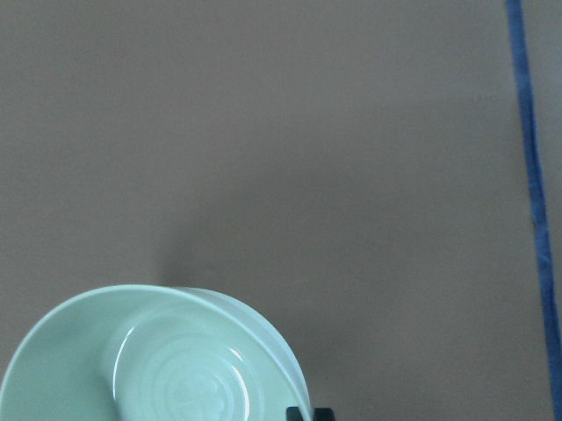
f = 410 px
how about the point at (6, 382), is it farther than 6.5 centimetres from the camera
Options: Yes | No
Answer: Yes
What distance is there between the point at (47, 125) and the point at (220, 95)?
Options: 4.1 centimetres | 8.6 centimetres
Answer: 8.6 centimetres
what is distance of the point at (168, 69) to the camera
Options: 45.3 centimetres | 20.6 centimetres
Answer: 20.6 centimetres
Quick check: how far is the point at (168, 69) from the point at (471, 229)?
Options: 18.1 centimetres | 8.5 centimetres
Answer: 18.1 centimetres
What's the camera's distance to the point at (390, 81)?
Options: 44.2 centimetres | 31.0 centimetres | 21.7 centimetres
Answer: 21.7 centimetres
How far from the point at (390, 81) is the point at (6, 382)?
Options: 22.3 centimetres | 5.2 centimetres | 10.8 centimetres | 2.5 centimetres
Answer: 22.3 centimetres
Let me know the depth of the point at (47, 125).
Options: 20.1 centimetres | 40.5 centimetres | 10.0 centimetres
Answer: 20.1 centimetres
For this image, determine the depth of the point at (143, 318).
Options: 19.4 centimetres | 31.8 centimetres
Answer: 19.4 centimetres
